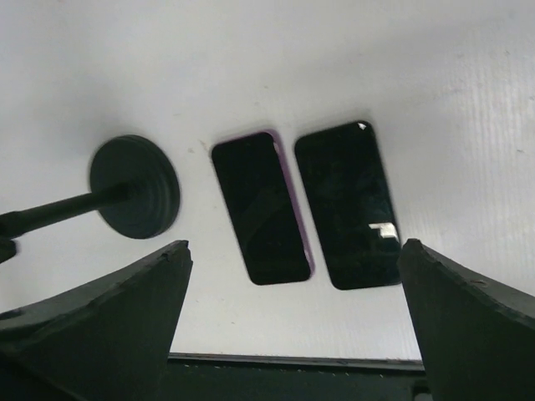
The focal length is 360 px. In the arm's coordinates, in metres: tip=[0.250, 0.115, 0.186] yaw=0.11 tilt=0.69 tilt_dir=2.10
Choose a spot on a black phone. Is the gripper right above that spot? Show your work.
Black phone: pixel (337, 154)
Going straight down, the gripper lands at: (363, 176)
Error right in the image ≈ -0.022 m
Error up in the image ≈ 0.018 m
Image right, in the arm's axes = (cos(yaw), sin(yaw)) = (cos(0.11), sin(0.11)) = (0.994, 0.110)
Image up, in the arm's axes = (-sin(yaw), cos(yaw)) = (-0.110, 0.994)
Move = error right × image right + error up × image up = -0.022 × (0.994, 0.110) + 0.018 × (-0.110, 0.994) = (-0.024, 0.015) m
Goal = tip + move = (0.250, 0.115) + (-0.024, 0.015) = (0.226, 0.130) m
Distance to move = √((-0.024)² + 0.015²) = 0.028 m
Lined up (within 0.02 m)? 0.028 ≥ 0.02, so no
